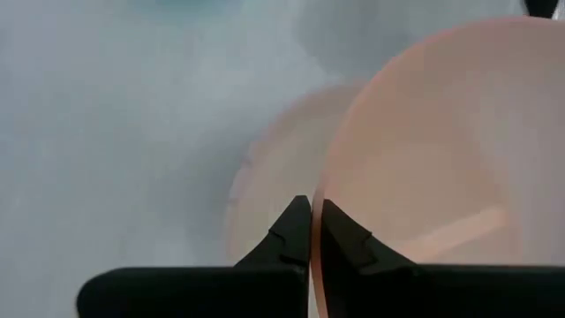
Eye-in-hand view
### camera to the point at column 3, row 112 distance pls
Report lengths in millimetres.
About 192 mm from the camera.

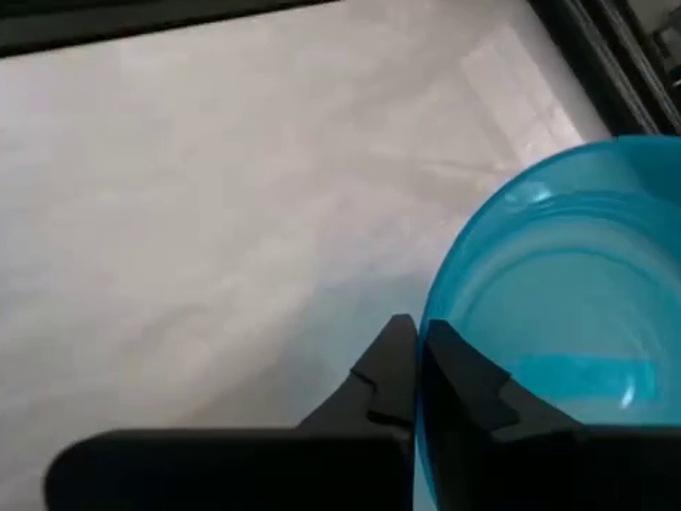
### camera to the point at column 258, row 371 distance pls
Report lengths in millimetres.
About 121 mm from the camera.

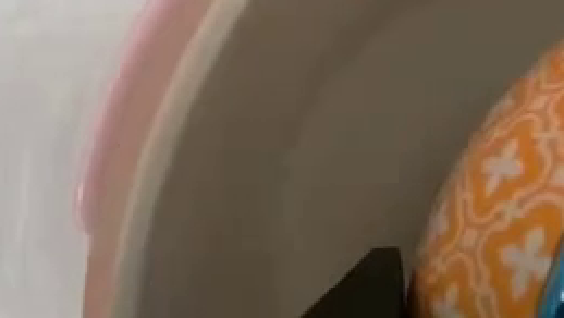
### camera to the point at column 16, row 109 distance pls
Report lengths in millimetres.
About 186 mm from the camera.

